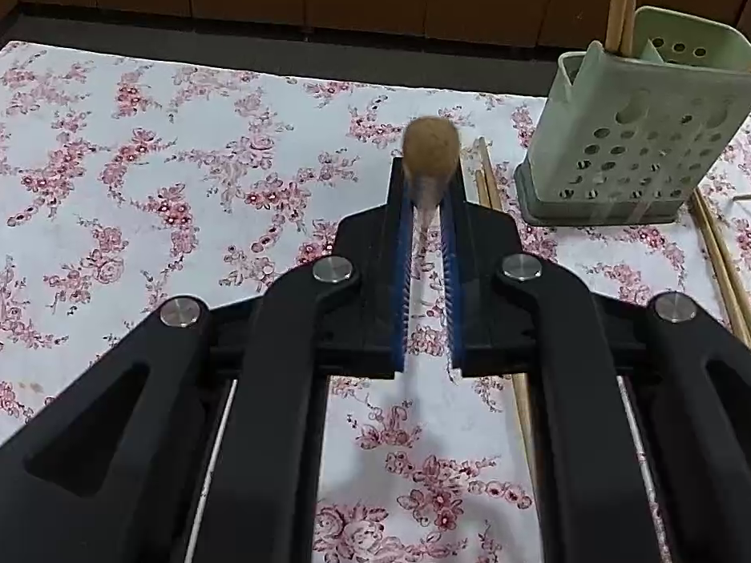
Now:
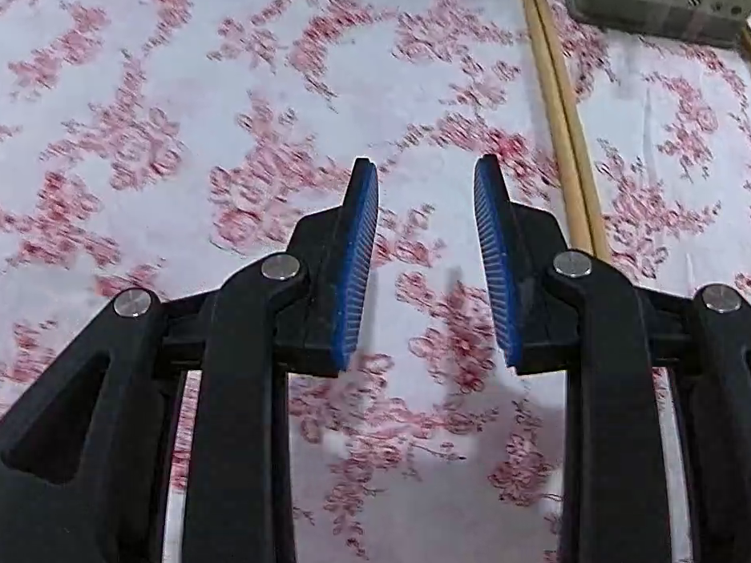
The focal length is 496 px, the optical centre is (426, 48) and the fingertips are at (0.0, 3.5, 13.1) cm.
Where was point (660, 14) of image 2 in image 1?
[604, 209]
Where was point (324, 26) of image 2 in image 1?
[312, 252]
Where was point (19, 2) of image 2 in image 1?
[39, 212]
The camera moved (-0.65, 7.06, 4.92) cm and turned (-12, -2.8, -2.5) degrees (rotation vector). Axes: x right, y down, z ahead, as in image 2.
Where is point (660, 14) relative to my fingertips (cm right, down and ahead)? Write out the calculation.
In image 1: (604, 209)
Lens distortion: too large to triangulate
Depth by eye ≈ 27.8 cm
Right of the camera ≈ 14.2 cm
Down from the camera ≈ -2.0 cm
Offset = (right, down, depth) - fingertips = (14.2, -2.0, 27.8) - (0.0, 3.5, 13.1) = (14.2, -5.5, 14.7) cm
Between the fingers? no
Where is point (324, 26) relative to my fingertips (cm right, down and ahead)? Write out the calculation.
In image 1: (312, 252)
Lens distortion: too large to triangulate
Depth by eye ≈ 24.5 cm
Right of the camera = (x - centre x) * depth / focal length = (324 - 426) * 24.5 / 496 = -5.0 cm
Down from the camera = (y - centre y) * depth / focal length = (26 - 48) * 24.5 / 496 = -1.1 cm
Offset = (right, down, depth) - fingertips = (-5.0, -1.1, 24.5) - (0.0, 3.5, 13.1) = (-5.0, -4.6, 11.4) cm
Between the fingers? no
